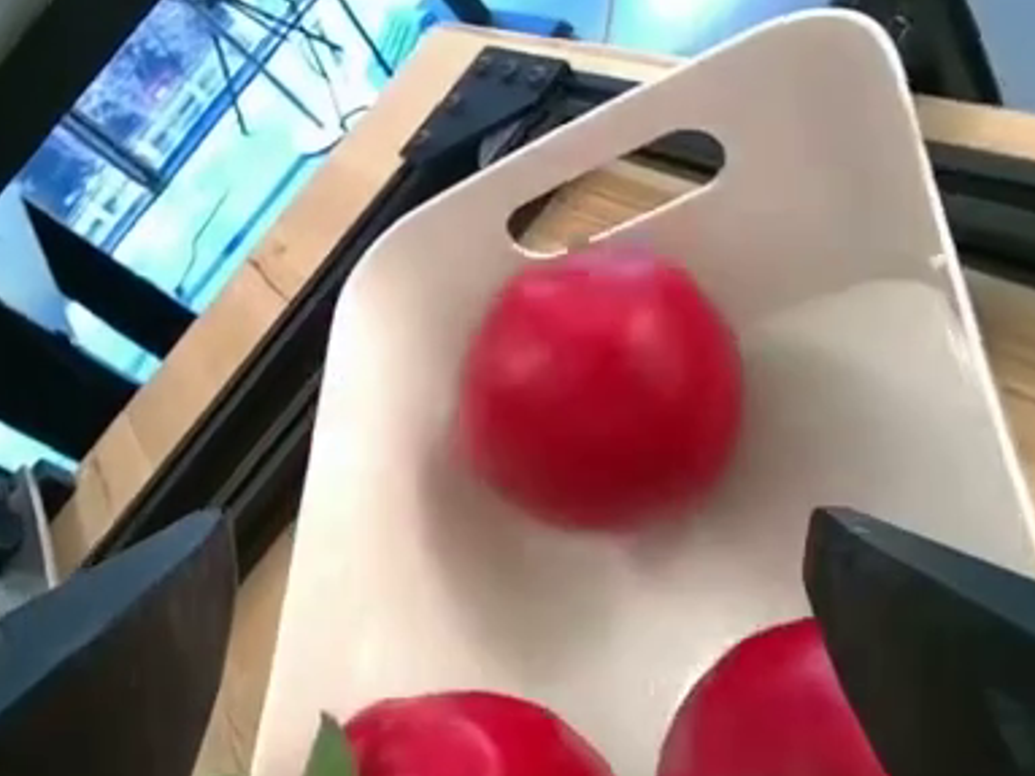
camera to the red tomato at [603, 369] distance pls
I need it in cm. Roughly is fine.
19
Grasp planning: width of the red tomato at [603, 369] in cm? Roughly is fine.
6
